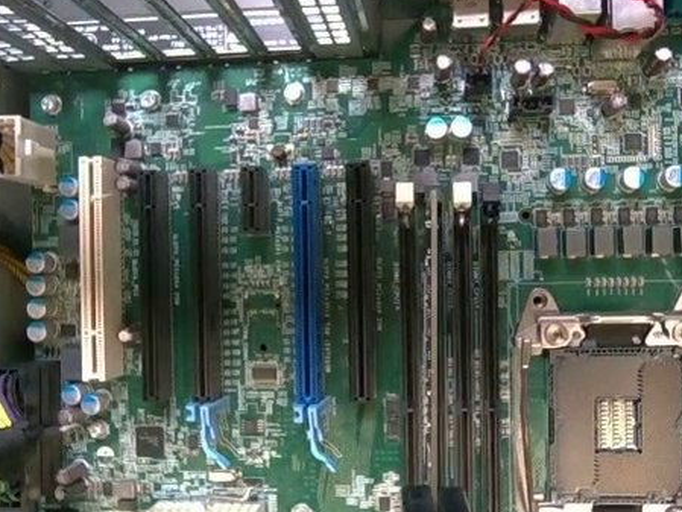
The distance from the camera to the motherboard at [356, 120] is 9.3 inches.
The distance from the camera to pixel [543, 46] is 8.9 inches.
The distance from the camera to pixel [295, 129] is 9.5 inches.
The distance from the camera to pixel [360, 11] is 7.9 inches.
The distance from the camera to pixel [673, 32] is 8.6 inches.
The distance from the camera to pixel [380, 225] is 9.2 inches.
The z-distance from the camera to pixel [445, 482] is 8.7 inches.
